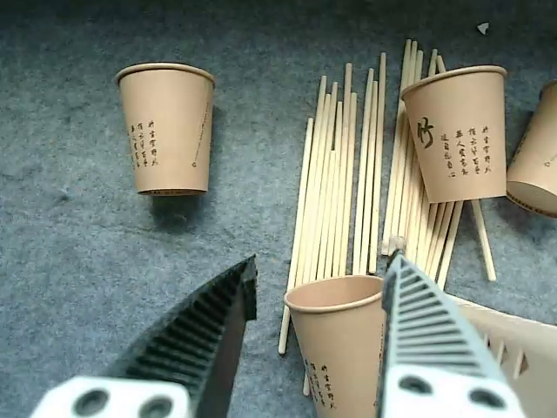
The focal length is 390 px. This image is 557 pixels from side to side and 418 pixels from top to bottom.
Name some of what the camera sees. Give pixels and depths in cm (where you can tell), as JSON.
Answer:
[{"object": "lone cup", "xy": [170, 126], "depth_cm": 28.3}, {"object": "basket", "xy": [509, 335]}, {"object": "overlapping cup", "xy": [457, 131], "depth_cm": 29.1}, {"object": "grey mat", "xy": [70, 244], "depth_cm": 32.4}, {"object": "wooden chopsticks", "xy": [334, 173], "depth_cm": 33.7}]

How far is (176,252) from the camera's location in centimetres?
32.3

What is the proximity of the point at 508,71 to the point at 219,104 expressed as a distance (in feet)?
0.860

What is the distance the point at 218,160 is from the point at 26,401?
24.1 cm

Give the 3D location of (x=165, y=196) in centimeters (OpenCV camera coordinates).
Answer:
(-9.5, -1.0, 33.1)

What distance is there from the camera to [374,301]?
10.00 inches

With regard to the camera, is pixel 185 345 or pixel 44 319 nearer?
pixel 185 345

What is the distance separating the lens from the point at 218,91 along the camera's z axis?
349 mm

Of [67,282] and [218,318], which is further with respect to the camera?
[67,282]

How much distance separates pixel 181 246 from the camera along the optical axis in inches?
12.76

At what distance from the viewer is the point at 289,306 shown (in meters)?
0.267

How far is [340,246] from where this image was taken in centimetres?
32.6

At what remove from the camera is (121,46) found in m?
0.358

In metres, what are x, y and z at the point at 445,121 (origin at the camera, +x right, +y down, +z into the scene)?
(0.124, -0.064, 0.294)

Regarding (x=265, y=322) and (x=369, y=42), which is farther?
(x=369, y=42)

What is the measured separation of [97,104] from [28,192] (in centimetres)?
9.4

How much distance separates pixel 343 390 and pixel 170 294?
0.151m

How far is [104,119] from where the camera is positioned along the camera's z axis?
345mm
